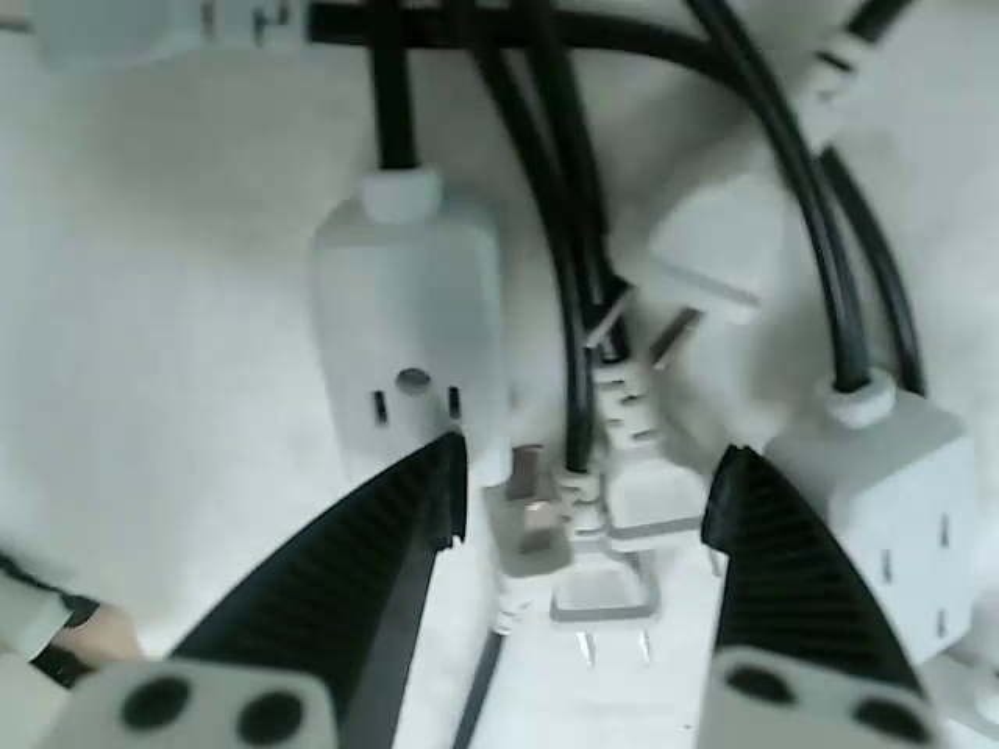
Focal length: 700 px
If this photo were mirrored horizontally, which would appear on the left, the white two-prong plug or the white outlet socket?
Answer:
the white two-prong plug
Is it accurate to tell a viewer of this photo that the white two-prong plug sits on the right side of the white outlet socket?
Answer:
yes
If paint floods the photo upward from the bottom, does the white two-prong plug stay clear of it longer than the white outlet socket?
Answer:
no
